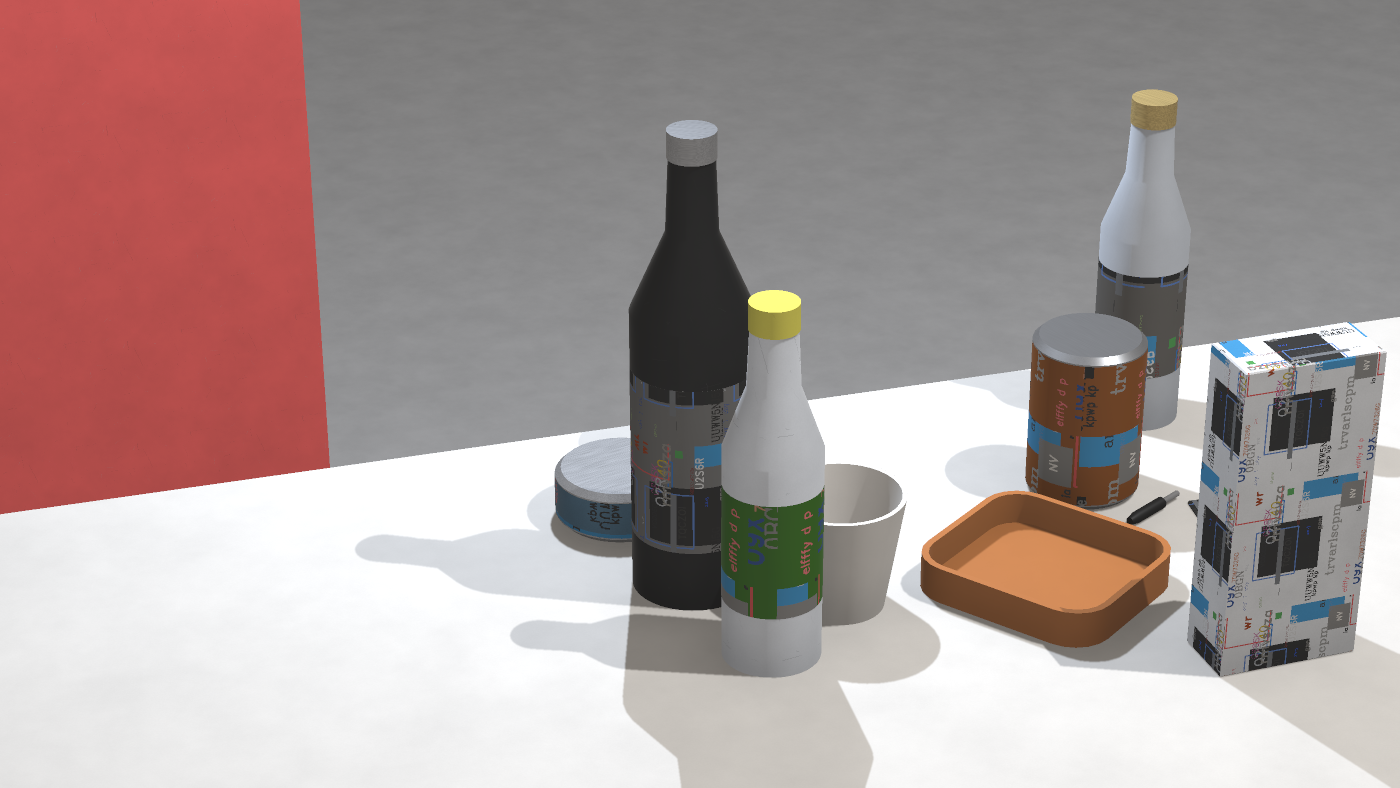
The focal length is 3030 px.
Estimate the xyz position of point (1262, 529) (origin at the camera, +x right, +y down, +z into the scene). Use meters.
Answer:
(0.324, 0.078, 1.747)

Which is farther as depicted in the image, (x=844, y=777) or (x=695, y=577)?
(x=695, y=577)

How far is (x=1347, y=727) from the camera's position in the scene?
173.8cm

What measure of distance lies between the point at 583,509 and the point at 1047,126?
2.742 m

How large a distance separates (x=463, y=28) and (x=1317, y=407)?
3.359 m

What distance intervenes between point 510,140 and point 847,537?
2.775 meters

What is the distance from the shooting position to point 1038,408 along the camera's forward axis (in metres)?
1.952

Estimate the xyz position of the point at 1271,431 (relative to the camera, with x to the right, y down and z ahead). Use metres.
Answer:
(0.324, 0.021, 1.718)

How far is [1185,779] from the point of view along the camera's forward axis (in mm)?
1691

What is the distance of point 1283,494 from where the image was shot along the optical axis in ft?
5.712

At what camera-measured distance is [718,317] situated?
1.774 m

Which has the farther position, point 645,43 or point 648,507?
point 645,43

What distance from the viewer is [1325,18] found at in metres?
4.976

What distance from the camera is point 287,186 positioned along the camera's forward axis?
3206mm

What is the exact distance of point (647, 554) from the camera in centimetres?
185.1

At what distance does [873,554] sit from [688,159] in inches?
10.44
